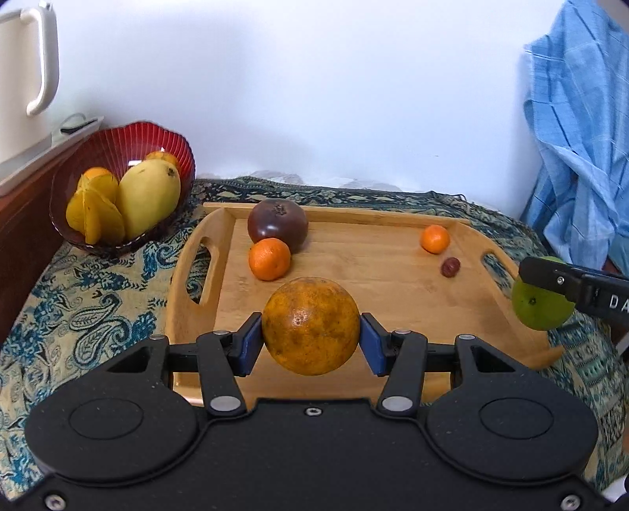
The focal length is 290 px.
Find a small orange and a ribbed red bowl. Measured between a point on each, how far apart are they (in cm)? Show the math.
Small orange: pixel (269, 256), depth ≈ 26.0 cm
Ribbed red bowl: pixel (112, 147), depth ≈ 35.4 cm
Offset across the image ≈ 31.3 cm
Depth offset = 35.4 - 26.0 = 9.4 cm
Straight-line distance = √(offset across the image² + depth offset²) = √(31.3² + 9.4²) = 32.7 cm
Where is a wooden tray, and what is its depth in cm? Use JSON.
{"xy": [368, 250], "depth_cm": 33.8}
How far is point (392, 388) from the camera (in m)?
0.067
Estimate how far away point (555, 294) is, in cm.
15.5
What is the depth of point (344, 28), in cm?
40.4
